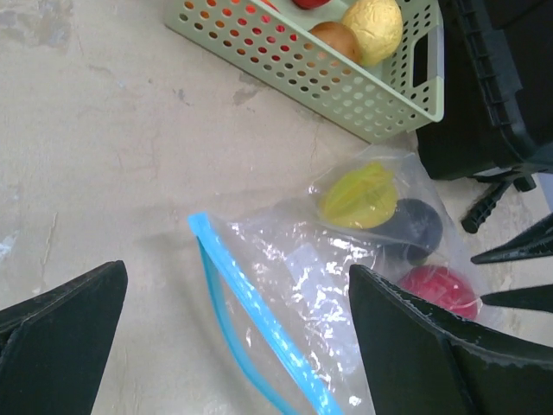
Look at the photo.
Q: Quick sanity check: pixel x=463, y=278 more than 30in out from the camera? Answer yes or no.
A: no
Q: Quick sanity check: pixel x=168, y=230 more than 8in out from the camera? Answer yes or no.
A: yes
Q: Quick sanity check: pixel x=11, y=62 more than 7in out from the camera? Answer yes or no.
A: yes
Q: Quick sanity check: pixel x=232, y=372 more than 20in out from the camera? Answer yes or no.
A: no
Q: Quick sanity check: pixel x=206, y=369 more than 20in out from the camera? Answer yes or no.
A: no
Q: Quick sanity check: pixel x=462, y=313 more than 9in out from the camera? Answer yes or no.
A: yes
